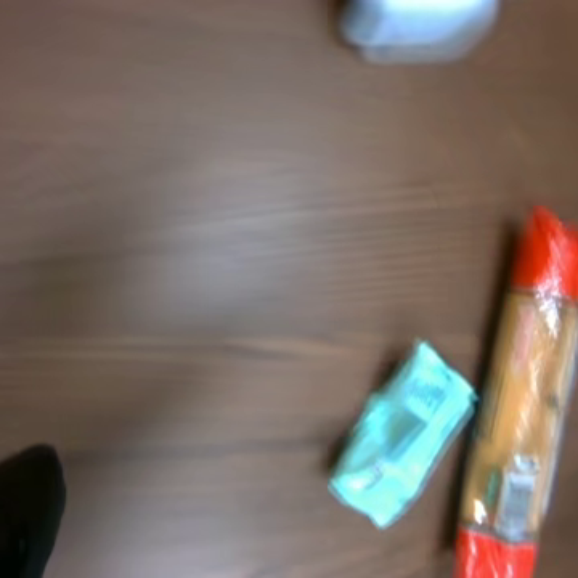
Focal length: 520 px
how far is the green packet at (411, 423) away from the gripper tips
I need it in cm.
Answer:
About 27.8 centimeters.
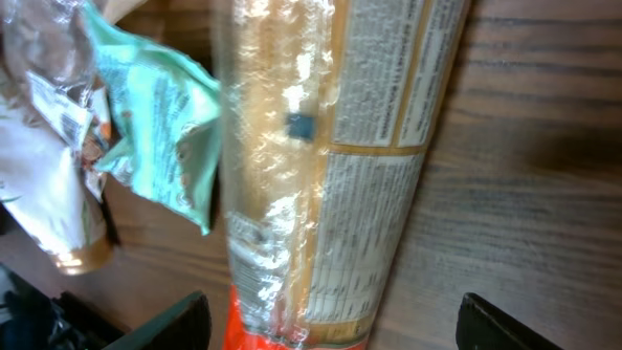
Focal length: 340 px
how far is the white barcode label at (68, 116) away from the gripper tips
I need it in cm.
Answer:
About 22.8 centimeters.
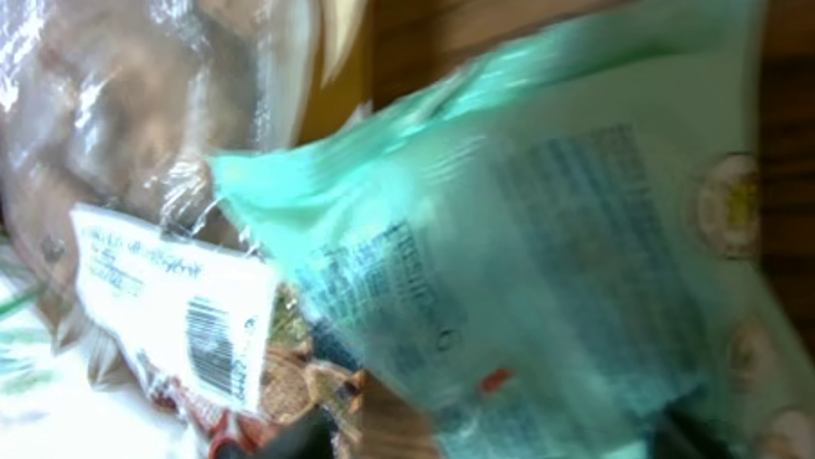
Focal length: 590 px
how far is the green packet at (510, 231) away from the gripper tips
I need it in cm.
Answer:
About 4.1 centimeters.
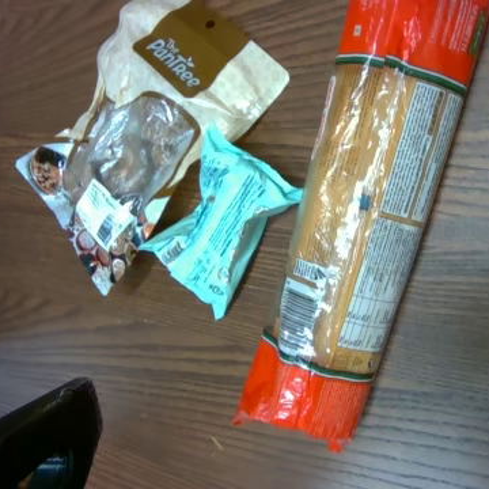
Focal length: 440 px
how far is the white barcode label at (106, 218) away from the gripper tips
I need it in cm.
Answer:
About 31.5 centimeters.
